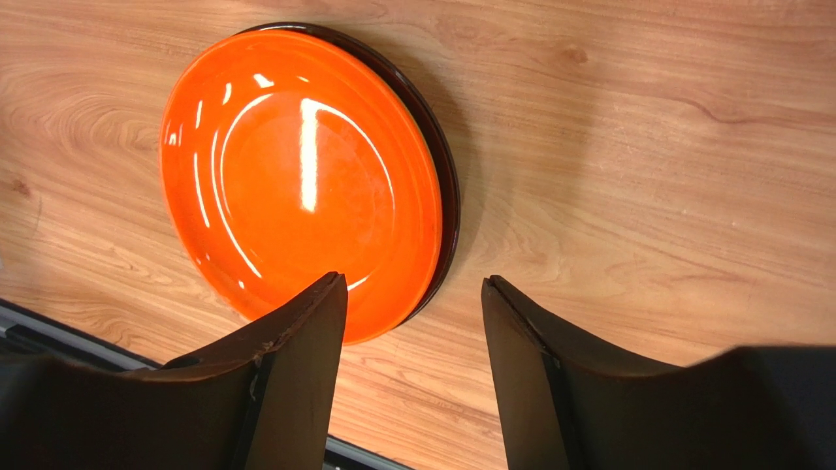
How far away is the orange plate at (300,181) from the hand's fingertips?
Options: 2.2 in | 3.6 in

3.6 in

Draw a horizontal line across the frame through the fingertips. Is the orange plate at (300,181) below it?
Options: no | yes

no

